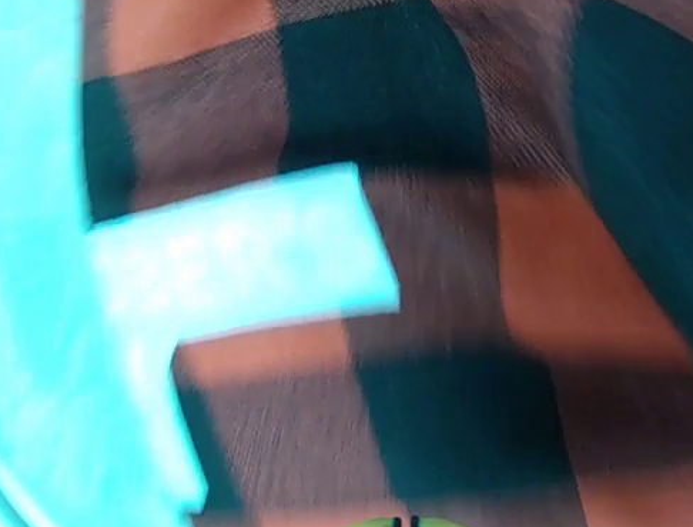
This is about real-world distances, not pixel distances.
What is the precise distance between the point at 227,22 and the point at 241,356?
71 millimetres

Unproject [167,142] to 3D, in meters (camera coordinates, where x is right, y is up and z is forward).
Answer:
(-0.039, 0.026, 0.125)

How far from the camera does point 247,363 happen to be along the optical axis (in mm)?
129

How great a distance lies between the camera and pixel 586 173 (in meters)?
0.10

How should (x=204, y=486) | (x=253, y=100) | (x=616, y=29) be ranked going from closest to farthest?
(x=616, y=29)
(x=253, y=100)
(x=204, y=486)

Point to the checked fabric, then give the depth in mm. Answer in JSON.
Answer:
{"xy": [501, 272], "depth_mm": 107}

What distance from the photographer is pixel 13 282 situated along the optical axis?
6.01 inches

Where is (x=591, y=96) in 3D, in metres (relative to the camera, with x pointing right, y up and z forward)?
(0.042, 0.029, 0.095)

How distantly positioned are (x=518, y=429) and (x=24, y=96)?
0.14 meters

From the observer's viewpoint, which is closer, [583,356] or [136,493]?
[583,356]

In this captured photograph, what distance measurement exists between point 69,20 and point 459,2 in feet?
0.32

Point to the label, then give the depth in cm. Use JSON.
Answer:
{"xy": [244, 257], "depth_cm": 12.4}

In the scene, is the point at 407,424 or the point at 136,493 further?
the point at 136,493

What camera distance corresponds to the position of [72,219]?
0.457ft

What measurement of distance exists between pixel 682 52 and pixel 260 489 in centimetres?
12.9

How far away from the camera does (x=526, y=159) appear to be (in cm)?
10.1

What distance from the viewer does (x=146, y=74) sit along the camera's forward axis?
0.408 feet

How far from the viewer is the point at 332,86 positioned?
0.363ft

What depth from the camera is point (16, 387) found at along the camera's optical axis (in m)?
0.16
